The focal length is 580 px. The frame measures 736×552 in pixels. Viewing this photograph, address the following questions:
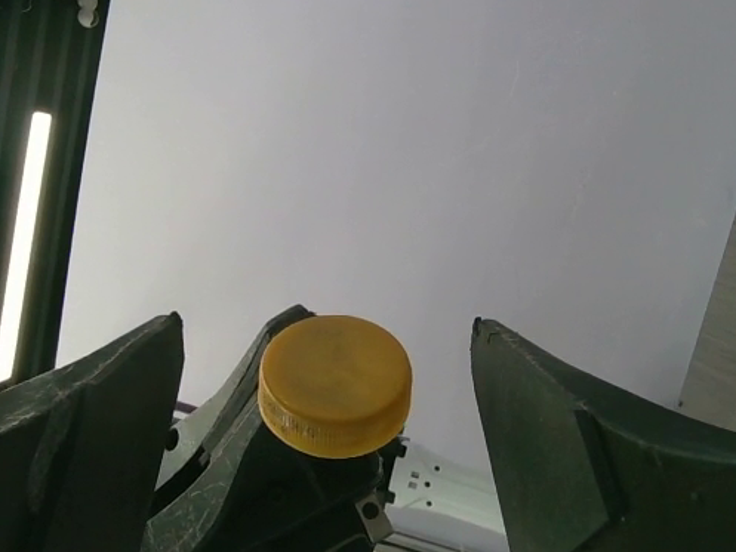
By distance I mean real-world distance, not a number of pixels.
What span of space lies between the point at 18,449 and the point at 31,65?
2.33m

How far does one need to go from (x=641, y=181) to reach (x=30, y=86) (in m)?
2.03

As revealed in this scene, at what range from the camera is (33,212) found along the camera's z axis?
78.04 inches

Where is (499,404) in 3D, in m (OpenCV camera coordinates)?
(0.027, 0.026, 0.121)

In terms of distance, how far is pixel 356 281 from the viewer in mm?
880

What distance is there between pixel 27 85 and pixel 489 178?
6.105 feet

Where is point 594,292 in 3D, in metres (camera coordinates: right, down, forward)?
(0.320, 0.022, 0.840)

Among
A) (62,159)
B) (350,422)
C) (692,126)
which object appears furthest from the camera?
(62,159)

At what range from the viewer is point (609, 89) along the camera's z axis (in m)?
0.80

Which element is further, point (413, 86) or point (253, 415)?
point (413, 86)

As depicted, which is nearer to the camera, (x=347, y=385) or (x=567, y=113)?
(x=347, y=385)

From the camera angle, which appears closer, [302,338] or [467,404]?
[302,338]

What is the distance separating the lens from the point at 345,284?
2.895 feet

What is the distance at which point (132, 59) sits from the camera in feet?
2.87

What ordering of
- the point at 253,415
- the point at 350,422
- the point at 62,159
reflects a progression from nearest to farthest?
1. the point at 350,422
2. the point at 253,415
3. the point at 62,159

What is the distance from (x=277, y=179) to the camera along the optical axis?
0.87 m

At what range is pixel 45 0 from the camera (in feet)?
6.29

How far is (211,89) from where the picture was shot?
0.86 metres

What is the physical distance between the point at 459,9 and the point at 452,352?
494 mm

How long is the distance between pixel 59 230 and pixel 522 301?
193.9 centimetres

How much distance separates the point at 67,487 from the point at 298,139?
32.01 inches

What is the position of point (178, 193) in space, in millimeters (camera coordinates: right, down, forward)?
(-299, -131, 895)

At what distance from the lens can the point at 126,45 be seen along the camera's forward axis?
87.1cm
